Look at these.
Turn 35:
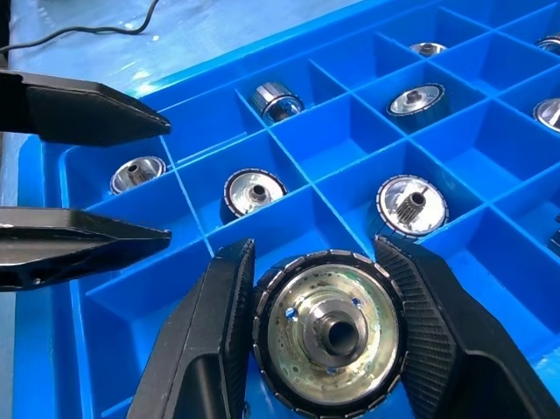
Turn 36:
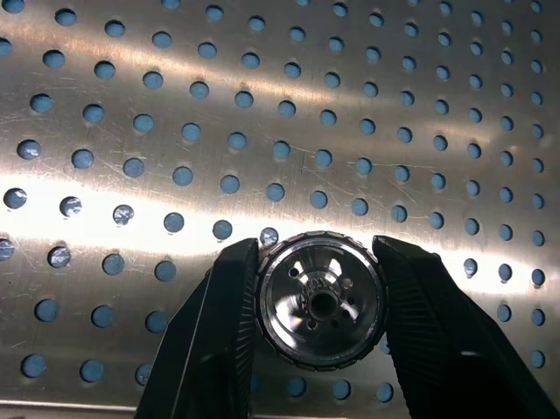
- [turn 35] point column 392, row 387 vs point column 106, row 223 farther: point column 106, row 223
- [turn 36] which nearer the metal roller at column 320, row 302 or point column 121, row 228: metal roller at column 320, row 302
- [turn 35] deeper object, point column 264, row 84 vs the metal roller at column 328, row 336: point column 264, row 84
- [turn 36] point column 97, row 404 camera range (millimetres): 107
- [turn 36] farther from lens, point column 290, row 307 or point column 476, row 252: point column 476, row 252
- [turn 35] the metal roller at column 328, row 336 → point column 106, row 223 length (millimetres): 72
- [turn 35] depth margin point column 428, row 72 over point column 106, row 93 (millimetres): 82
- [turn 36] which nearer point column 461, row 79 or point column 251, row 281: point column 251, row 281
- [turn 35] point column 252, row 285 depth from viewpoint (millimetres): 85
